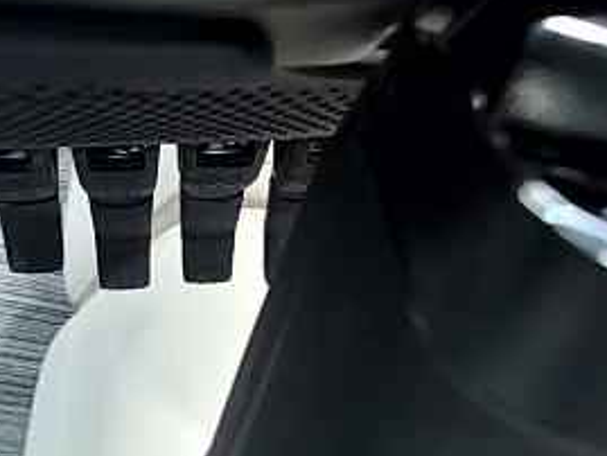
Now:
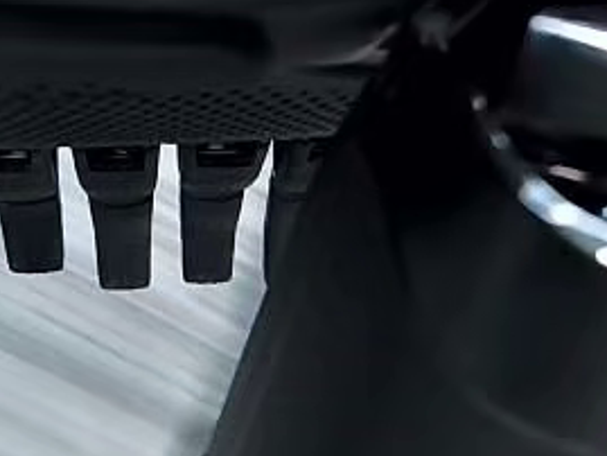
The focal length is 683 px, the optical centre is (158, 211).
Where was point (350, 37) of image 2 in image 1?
on the gripper
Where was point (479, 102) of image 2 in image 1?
on the gripper
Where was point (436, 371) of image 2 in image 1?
on the gripper
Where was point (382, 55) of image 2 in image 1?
on the gripper
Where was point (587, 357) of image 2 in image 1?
on the gripper
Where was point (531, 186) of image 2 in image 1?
on the gripper
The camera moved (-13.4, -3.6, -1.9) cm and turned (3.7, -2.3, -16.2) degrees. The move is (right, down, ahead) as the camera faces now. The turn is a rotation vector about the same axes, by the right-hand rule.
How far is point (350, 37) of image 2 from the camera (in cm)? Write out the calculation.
In image 1: it moves with the camera, so can't triangulate
Depth by eye ≈ 6.7 cm
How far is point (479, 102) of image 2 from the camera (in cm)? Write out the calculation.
In image 1: it moves with the camera, so can't triangulate
Depth by eye ≈ 6.0 cm
